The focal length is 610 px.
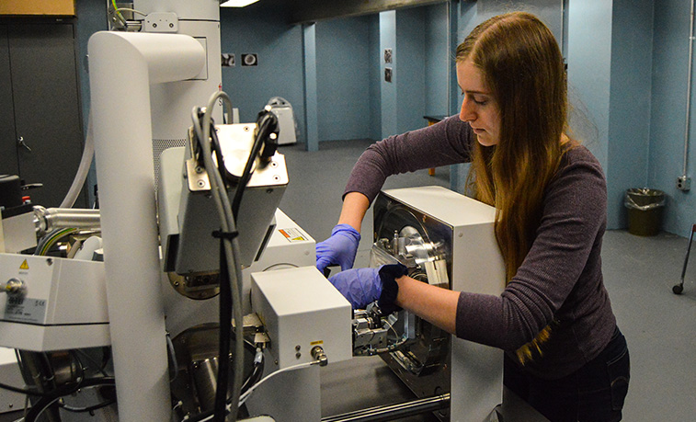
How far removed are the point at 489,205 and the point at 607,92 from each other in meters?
3.25

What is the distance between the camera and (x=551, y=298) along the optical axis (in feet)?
3.74

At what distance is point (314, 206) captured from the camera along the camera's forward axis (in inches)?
209

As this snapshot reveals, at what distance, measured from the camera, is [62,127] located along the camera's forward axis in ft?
16.7

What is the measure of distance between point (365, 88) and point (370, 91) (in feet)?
0.29

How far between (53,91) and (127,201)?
4.77 m

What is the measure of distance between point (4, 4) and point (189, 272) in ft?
15.7

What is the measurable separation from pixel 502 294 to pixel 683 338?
1982 mm

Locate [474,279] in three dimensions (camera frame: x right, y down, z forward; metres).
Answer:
(0.29, 0.16, 1.38)

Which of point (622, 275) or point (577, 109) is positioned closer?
point (577, 109)

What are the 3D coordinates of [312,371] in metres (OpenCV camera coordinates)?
(-0.09, 0.39, 1.47)

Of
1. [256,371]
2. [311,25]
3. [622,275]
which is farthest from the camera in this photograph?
[311,25]

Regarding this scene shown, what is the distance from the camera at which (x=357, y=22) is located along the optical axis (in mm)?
9398

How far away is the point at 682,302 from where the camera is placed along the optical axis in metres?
3.11

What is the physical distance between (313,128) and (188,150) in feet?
26.2

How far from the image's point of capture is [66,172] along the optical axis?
5.15m

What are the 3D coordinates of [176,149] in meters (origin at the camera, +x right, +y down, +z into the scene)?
(-0.27, -0.10, 0.95)

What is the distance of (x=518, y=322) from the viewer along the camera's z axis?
1.14 metres

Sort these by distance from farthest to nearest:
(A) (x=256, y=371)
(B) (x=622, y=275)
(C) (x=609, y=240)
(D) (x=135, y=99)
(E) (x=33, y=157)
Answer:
(E) (x=33, y=157), (C) (x=609, y=240), (B) (x=622, y=275), (A) (x=256, y=371), (D) (x=135, y=99)

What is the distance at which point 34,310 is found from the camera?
2.85 ft

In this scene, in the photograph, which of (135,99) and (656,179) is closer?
(135,99)

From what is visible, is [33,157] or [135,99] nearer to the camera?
[135,99]

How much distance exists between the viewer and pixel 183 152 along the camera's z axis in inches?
37.3
